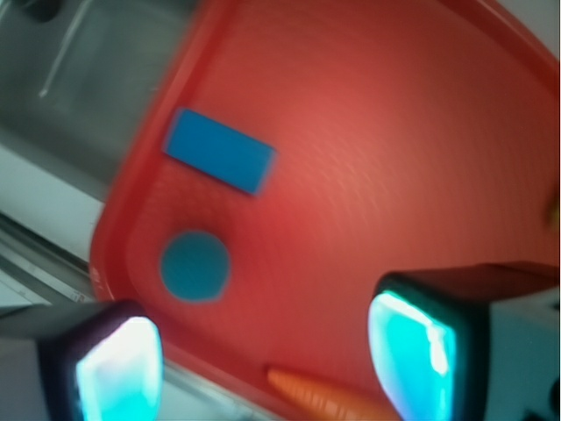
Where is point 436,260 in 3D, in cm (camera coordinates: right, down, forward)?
(11.7, 3.1, 19.3)

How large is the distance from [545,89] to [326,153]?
0.167 metres

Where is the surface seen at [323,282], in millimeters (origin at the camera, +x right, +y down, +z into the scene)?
(39, 46, 196)

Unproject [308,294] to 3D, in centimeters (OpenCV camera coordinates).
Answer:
(2.9, 5.4, 19.7)

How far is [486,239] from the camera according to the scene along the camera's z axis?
0.191 m

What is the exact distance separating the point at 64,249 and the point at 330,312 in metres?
0.195

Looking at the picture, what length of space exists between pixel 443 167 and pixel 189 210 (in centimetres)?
17.3

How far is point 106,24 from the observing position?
0.189 meters

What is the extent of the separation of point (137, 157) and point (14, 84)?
121 mm

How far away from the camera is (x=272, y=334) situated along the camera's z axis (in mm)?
200

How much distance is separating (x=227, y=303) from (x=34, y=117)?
19.2 centimetres

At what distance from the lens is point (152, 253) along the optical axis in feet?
0.646

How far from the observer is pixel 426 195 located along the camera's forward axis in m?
0.190

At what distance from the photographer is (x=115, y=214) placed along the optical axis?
182mm

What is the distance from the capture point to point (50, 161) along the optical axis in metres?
0.197

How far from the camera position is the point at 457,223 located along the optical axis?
191mm

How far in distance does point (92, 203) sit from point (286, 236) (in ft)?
0.452

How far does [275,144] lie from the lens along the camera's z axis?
19.0cm
